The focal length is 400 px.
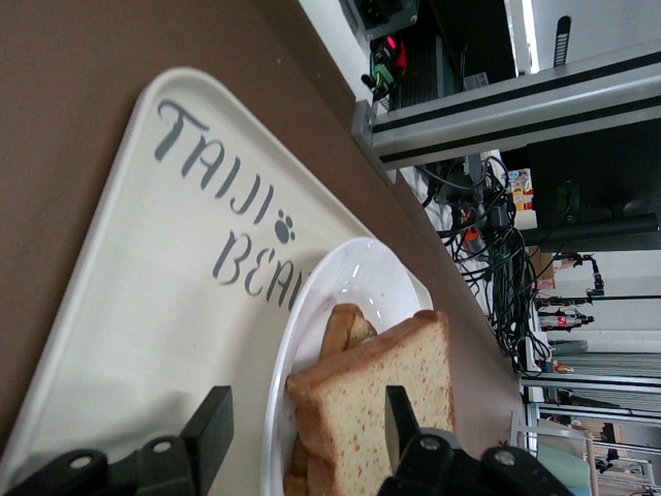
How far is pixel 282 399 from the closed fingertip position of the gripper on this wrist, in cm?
3.3

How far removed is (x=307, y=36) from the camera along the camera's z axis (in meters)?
0.291

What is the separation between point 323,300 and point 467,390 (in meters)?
0.451

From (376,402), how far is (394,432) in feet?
0.263

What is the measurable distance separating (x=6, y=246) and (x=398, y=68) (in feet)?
1.328

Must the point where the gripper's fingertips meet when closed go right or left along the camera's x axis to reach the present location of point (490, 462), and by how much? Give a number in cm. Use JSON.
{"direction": "right", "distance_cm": 5.0}

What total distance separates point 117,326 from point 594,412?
200.5cm

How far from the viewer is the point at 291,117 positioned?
0.262 m

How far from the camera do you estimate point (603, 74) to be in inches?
10.82

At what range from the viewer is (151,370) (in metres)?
0.154

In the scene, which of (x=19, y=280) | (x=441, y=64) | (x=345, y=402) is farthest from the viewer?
(x=441, y=64)

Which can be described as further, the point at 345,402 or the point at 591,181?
the point at 591,181

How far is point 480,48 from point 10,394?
1.710 ft

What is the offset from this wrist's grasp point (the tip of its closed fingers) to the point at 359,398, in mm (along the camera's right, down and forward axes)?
(23, 9, 32)

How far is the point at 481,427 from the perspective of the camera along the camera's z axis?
0.686m

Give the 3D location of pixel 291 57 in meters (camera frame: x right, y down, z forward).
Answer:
(-0.029, -0.132, 0.270)

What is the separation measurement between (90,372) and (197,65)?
0.146 m

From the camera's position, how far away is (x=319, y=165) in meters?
0.289

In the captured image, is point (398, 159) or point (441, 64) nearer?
point (398, 159)

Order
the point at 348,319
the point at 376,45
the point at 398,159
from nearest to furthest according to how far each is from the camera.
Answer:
1. the point at 348,319
2. the point at 398,159
3. the point at 376,45

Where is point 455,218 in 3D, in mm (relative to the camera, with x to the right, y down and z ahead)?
(180, -50, 589)

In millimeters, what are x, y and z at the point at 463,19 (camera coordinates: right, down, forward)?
(139, -251, 426)

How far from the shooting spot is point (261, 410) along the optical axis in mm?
208

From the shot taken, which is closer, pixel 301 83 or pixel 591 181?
pixel 301 83

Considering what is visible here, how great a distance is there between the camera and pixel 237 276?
0.659 feet

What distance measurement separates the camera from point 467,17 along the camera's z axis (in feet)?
1.387

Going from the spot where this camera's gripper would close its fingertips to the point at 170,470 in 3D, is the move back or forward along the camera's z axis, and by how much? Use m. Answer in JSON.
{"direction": "back", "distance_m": 0.065}
